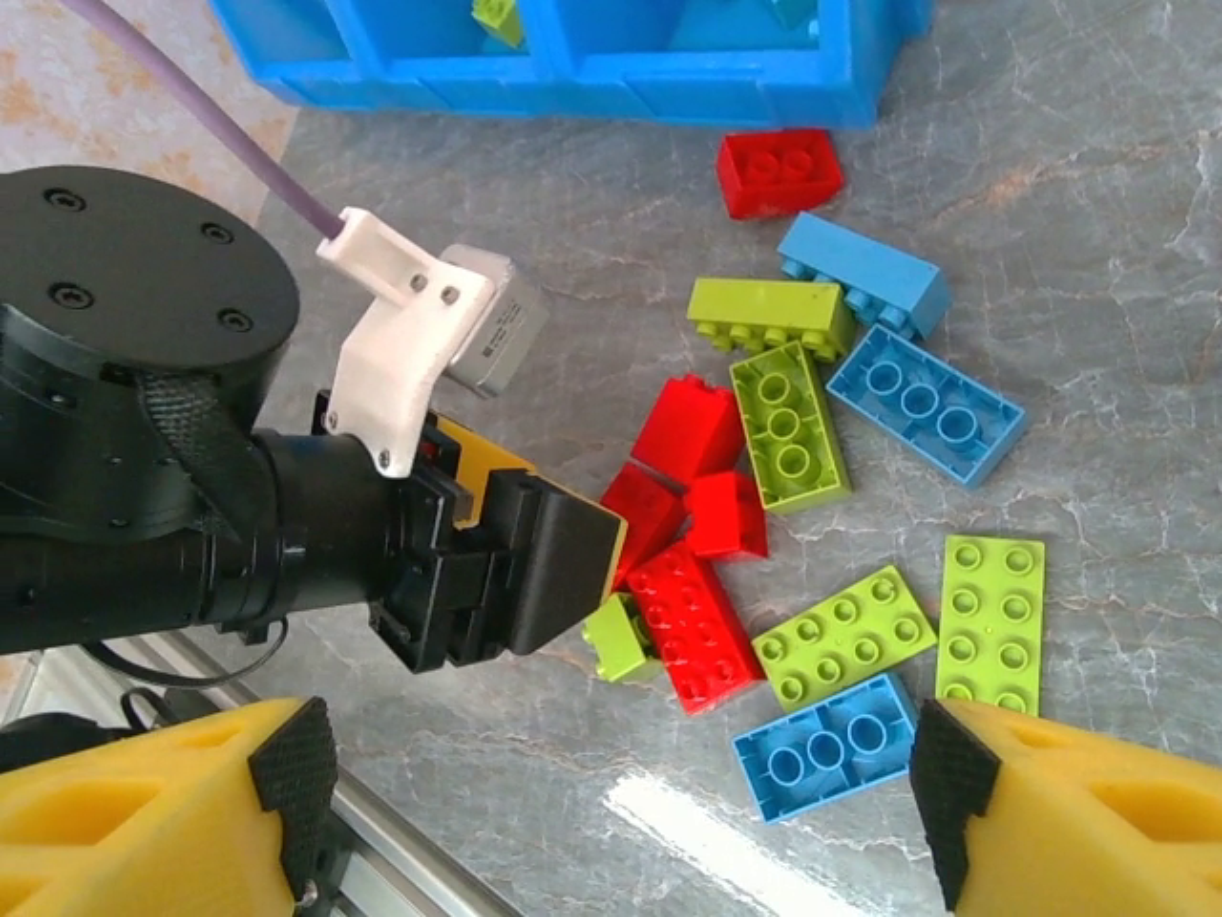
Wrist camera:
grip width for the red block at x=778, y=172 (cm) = 3.7
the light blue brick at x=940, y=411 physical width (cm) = 3.2
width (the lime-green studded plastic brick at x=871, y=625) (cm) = 3.0
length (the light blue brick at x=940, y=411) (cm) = 6.6
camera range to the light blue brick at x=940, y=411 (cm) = 27.2
